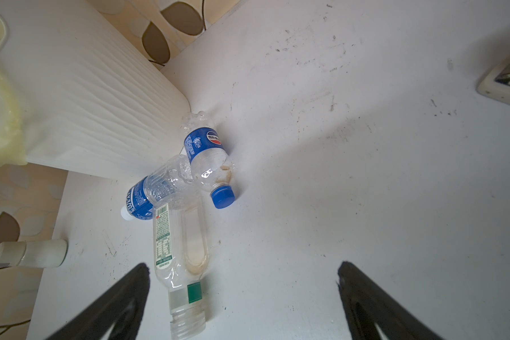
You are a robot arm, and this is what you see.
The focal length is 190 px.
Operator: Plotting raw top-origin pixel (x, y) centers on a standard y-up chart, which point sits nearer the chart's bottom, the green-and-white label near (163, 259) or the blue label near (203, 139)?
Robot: the blue label
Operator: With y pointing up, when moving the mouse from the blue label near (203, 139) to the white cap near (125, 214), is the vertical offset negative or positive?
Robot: negative
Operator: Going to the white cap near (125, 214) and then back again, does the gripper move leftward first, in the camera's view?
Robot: yes
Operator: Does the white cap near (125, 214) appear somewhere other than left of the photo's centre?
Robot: no
